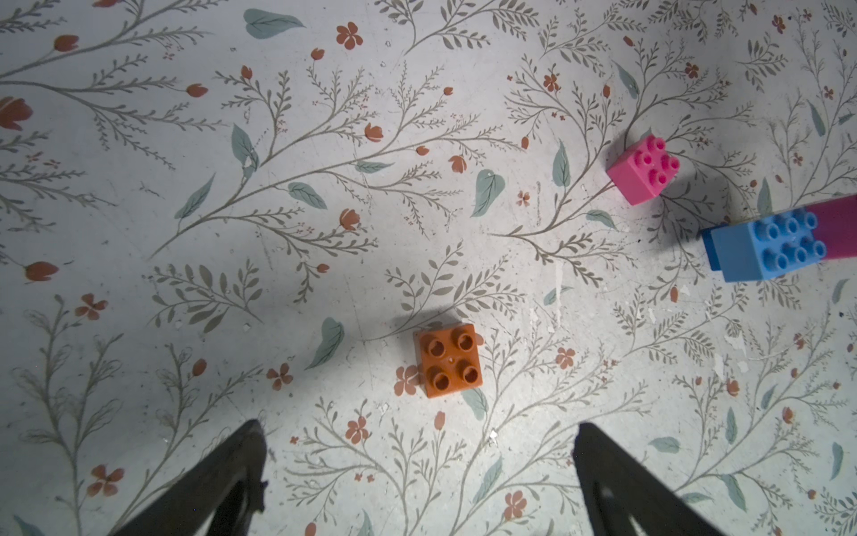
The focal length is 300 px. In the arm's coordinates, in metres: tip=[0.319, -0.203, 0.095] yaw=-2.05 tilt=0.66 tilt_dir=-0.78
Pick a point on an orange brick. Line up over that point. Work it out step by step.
Orange brick: at (448, 359)
Where the gripper would land: (398, 386)
Error right in the image ≈ 0.025 m
Error up in the image ≈ 0.015 m
Image right, in the arm's axes = (cos(yaw), sin(yaw)) = (cos(-2.05), sin(-2.05)) = (-0.461, -0.887)
Image up, in the arm's axes = (-sin(yaw), cos(yaw)) = (0.887, -0.461)
Move = error right · image right + error up · image up = 0.025 · (-0.461, -0.887) + 0.015 · (0.887, -0.461) = (0.002, -0.029) m
New position = tip + move = (0.319, -0.203) + (0.002, -0.029) = (0.321, -0.232) m
Length of the move = √(0.002² + (-0.029)²) = 0.029 m
Already lined up (within 0.02 m)? 0.029 ≥ 0.02, so no
